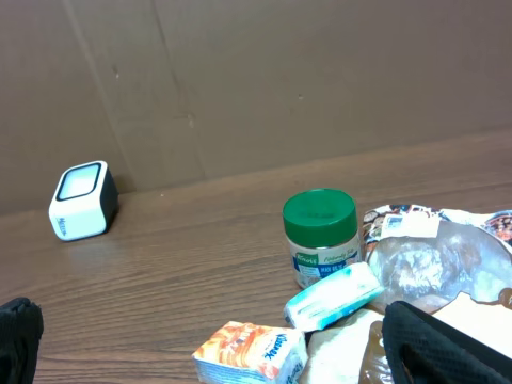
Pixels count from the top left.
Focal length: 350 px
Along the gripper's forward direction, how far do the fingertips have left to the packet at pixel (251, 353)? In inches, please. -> 4.0 inches or so.
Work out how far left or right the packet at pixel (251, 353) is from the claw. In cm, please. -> 2.2 centimetres right.
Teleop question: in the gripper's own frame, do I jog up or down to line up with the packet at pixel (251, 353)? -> You'd move down.
